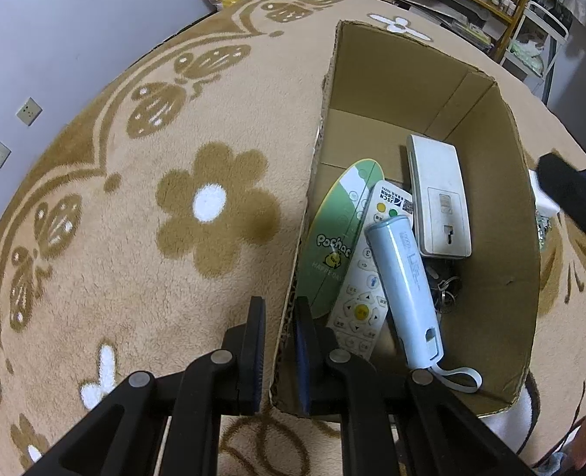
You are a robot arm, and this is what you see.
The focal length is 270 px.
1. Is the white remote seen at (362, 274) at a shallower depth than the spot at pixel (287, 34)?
yes
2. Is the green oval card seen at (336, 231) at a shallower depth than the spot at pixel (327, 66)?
yes
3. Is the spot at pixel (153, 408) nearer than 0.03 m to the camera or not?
no
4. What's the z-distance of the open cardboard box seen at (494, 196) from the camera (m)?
Around 0.158 m.
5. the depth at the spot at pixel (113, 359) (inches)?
I'd estimate 7.0 in.
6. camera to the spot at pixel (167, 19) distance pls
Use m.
I'd say 0.627 m.
